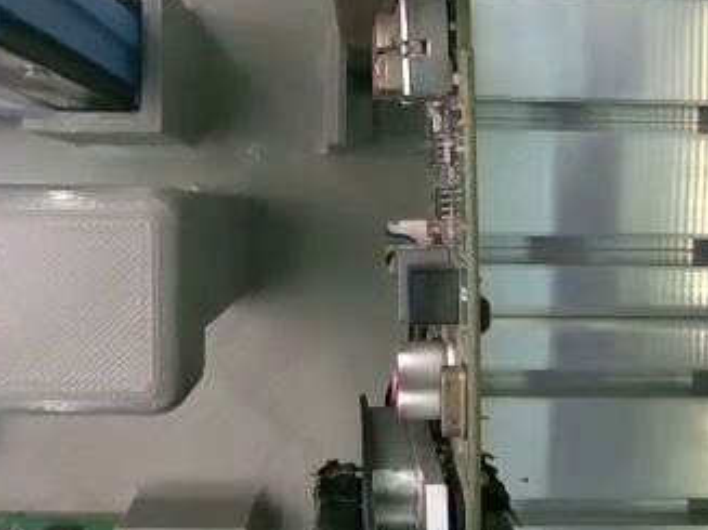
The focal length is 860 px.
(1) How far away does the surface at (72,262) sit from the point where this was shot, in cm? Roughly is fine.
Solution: 10 cm.
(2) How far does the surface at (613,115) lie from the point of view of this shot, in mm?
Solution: 248 mm.
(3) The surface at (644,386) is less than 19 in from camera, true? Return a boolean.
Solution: True
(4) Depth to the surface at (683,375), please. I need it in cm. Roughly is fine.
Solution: 25 cm.
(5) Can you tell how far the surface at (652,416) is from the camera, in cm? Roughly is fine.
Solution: 25 cm.
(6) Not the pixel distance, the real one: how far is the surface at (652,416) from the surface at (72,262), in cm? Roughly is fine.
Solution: 20 cm.
